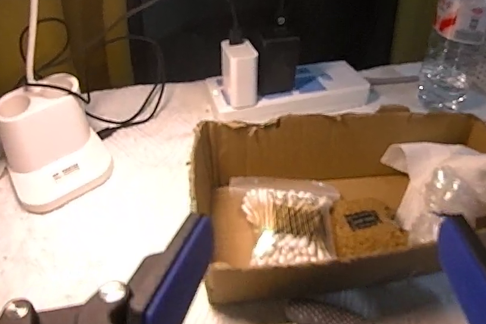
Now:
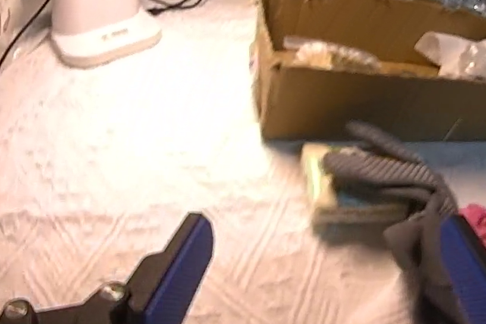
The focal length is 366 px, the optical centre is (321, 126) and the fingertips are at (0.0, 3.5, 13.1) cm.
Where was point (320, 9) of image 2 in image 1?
[268, 140]
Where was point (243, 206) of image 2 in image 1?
out of view
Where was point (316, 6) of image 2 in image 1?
[263, 138]
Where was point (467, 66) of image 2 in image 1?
[431, 201]
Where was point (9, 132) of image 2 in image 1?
out of view
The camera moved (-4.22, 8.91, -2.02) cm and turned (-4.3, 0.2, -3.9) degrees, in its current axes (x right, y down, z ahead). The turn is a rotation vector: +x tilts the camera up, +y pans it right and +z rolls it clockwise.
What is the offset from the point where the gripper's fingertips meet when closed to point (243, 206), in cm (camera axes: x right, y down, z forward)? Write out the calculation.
Same point in image 1: out of view, so can't triangulate
Estimated depth ≈ 20.0 cm
Right of the camera ≈ -4.4 cm
Down from the camera ≈ 4.5 cm
Offset = (right, down, depth) - fingertips = (-4.4, 4.5, 20.0) - (0.0, 3.5, 13.1) = (-4.4, 1.0, 6.9) cm
Would the fingertips close on that exact spot? no
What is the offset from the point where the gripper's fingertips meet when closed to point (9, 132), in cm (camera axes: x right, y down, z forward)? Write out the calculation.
Same point in image 1: out of view, so can't triangulate
Estimated depth ≈ 18.7 cm
Right of the camera ≈ -21.9 cm
Down from the camera ≈ 0.4 cm
Offset = (right, down, depth) - fingertips = (-21.9, 0.4, 18.7) - (0.0, 3.5, 13.1) = (-21.9, -3.1, 5.6) cm
Would the fingertips close on that exact spot? no
